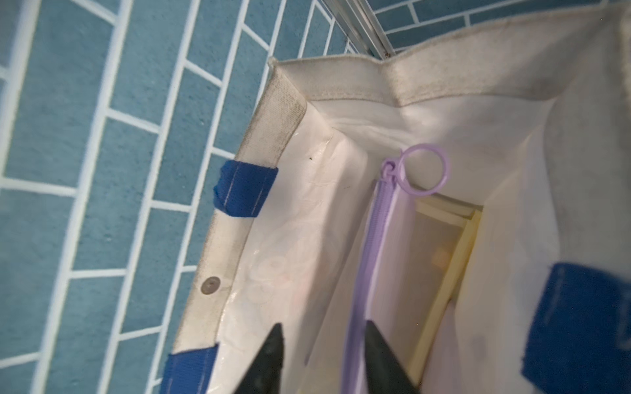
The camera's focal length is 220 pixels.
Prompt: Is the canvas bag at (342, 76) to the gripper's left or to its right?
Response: I'd say right.

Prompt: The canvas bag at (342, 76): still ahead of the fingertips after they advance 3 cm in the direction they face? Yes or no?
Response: yes

